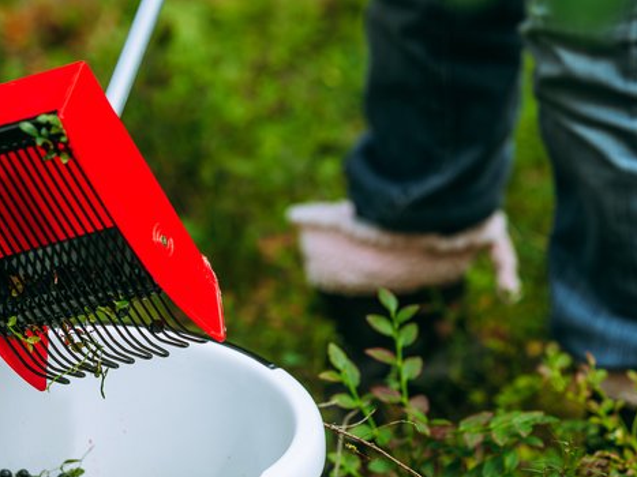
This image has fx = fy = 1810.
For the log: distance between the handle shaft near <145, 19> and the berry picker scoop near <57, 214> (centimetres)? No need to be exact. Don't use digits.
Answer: Nineteen centimetres
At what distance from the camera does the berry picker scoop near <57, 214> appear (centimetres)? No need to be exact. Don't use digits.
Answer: One hundred twenty-three centimetres
